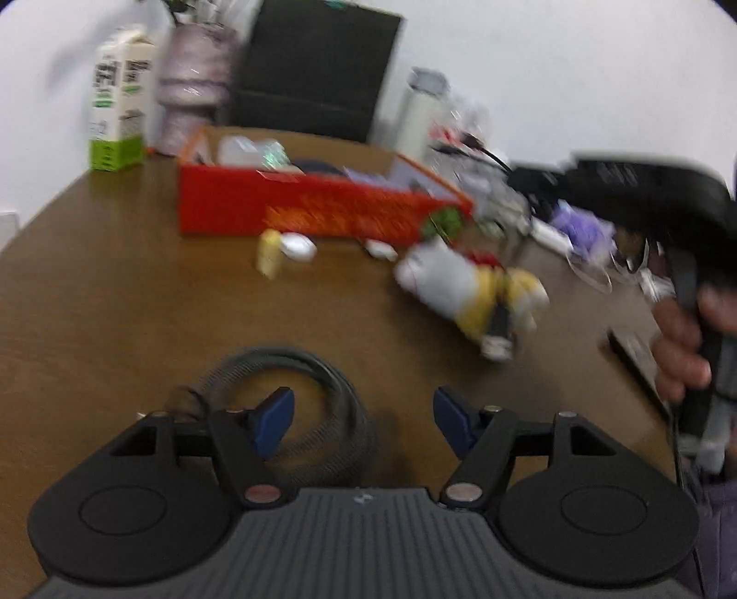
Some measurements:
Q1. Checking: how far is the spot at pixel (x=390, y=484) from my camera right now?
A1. 15.6 centimeters from the camera.

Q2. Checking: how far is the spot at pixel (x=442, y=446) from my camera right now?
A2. It's roughly 18.3 centimeters from the lens.

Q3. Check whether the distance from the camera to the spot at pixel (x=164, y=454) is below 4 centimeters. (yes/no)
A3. no

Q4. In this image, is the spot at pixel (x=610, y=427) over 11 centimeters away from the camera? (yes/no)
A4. yes

